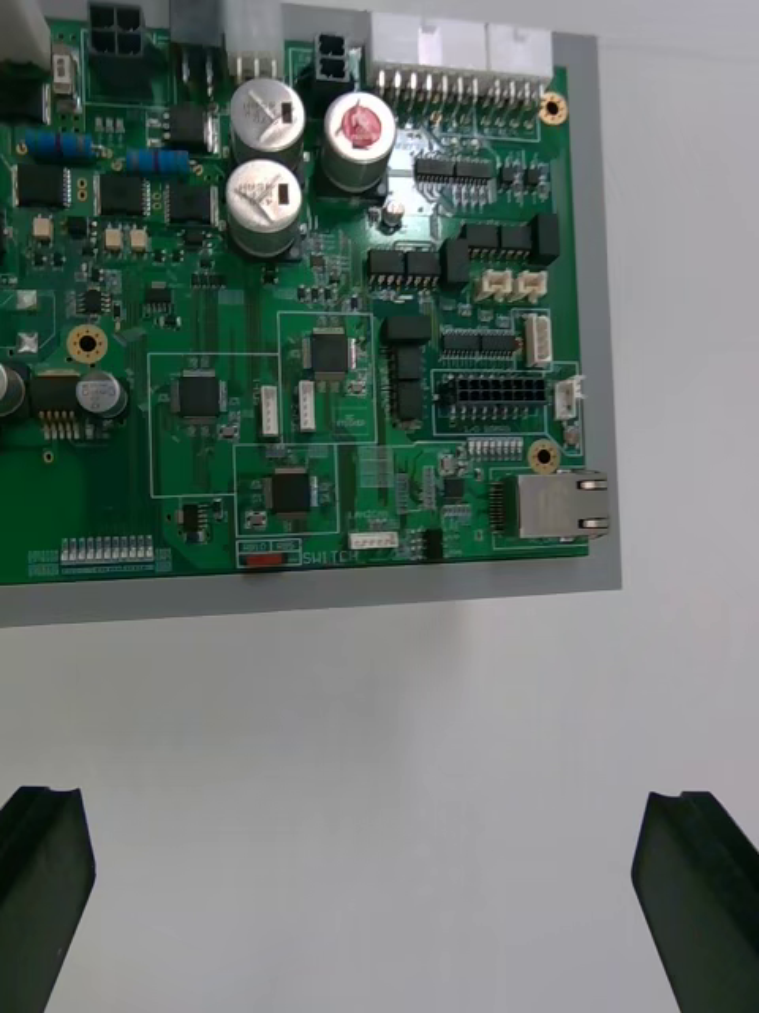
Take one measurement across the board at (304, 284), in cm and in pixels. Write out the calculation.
True span ≈ 13.8 cm
Edges: (304, 45), (304, 567)
Apparent span = 567 - 45 = 522 px
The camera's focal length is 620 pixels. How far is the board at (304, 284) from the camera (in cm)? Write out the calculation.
Distance = focal length * true span / apparent span = 620 * 13.8 / 522 = 16.4 cm
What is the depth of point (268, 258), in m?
0.162
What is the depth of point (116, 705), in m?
0.278
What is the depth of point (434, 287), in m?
0.171
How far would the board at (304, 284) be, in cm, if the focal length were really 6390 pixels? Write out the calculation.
Distance = focal length * true span / apparent span = 6390 * 13.8 / 522 = 168.9 cm
